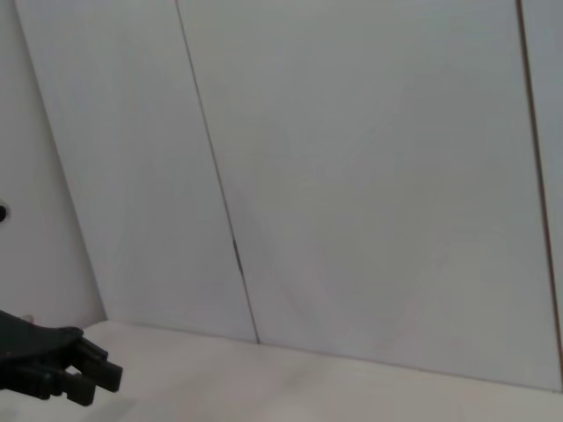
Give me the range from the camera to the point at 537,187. Roughly 46.7 cm
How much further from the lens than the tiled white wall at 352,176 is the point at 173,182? Roughly 19.7 cm
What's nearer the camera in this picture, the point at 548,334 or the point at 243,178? The point at 548,334
